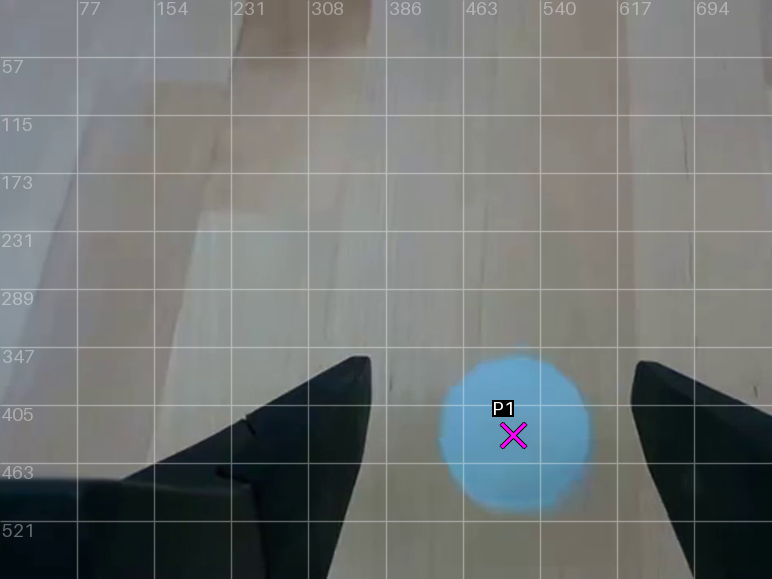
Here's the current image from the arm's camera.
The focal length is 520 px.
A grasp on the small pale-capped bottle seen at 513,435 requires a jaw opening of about 0.026 meters.
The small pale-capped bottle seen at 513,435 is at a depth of 0.089 meters.
